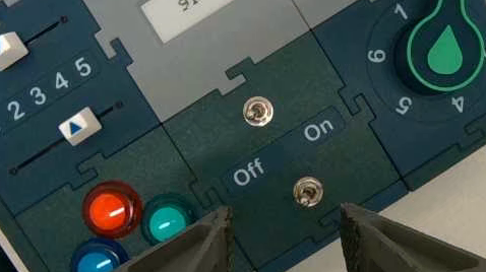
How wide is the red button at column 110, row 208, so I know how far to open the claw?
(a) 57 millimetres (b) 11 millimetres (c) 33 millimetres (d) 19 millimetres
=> c
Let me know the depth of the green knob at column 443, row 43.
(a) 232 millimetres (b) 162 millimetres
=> a
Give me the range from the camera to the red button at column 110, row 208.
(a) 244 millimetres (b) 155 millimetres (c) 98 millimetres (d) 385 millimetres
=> a
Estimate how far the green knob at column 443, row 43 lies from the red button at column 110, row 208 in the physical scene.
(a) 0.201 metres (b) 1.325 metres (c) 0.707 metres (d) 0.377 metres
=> a
